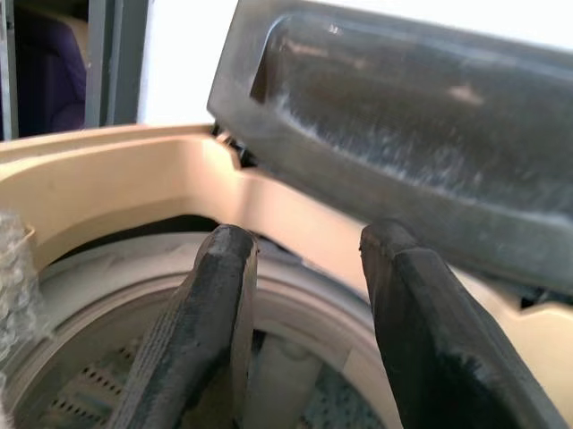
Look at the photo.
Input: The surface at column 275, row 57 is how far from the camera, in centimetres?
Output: 35.6
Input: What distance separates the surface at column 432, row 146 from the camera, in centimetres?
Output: 30.0
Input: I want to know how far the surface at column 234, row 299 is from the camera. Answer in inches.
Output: 2.5
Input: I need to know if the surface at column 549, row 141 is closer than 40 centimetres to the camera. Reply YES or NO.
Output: YES
